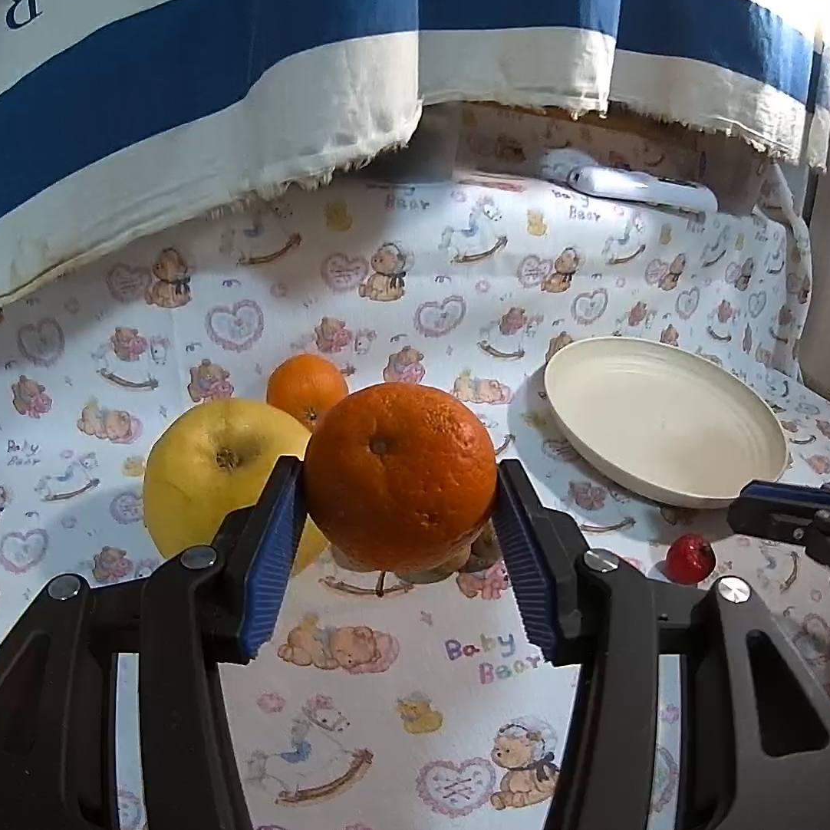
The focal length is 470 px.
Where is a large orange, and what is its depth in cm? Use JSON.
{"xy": [398, 466], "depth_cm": 10.2}
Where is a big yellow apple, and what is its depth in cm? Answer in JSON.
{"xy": [211, 462], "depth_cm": 17.1}
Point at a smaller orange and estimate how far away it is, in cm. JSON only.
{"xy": [304, 386], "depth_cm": 27.2}
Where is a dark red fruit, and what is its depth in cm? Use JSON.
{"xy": [688, 559], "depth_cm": 18.4}
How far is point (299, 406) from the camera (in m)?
0.270
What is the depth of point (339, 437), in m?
0.110
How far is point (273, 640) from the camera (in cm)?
16.9
